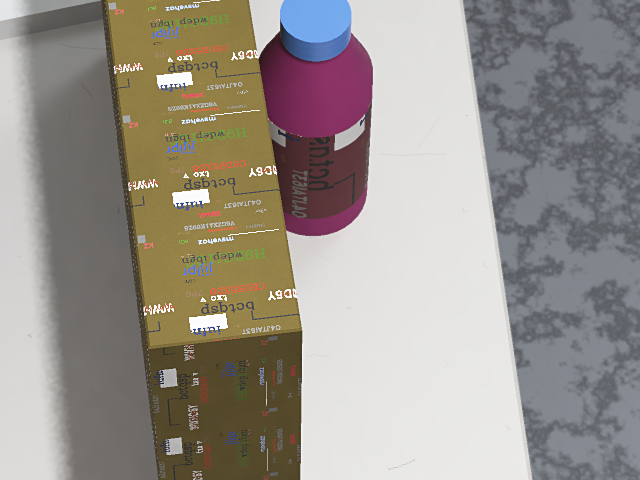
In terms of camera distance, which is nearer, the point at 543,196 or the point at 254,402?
the point at 254,402

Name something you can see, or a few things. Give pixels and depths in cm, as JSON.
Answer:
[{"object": "bottle", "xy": [318, 115], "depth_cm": 104.1}]

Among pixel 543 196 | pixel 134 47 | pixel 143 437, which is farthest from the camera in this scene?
pixel 543 196

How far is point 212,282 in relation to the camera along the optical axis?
0.89 meters

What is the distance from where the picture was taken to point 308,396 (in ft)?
3.53

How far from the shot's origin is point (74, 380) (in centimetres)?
108.0

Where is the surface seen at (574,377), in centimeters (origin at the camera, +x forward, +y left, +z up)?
(199.5, -20.7, -11.2)

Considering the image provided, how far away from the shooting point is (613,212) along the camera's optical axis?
6.826 feet

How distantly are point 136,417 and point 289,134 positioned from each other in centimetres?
14.1

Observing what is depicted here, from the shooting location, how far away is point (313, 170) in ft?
3.53

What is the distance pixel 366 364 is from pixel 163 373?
213mm

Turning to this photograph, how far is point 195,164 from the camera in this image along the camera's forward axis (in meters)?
0.91

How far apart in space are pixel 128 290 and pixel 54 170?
7.5 centimetres

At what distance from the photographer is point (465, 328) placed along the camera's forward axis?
1.10m

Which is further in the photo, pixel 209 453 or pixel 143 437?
pixel 143 437

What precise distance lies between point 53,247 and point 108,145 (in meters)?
0.06

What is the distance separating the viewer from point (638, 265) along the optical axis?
205.3 centimetres

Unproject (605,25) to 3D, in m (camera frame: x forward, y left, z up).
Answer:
(2.186, -0.255, 0.191)
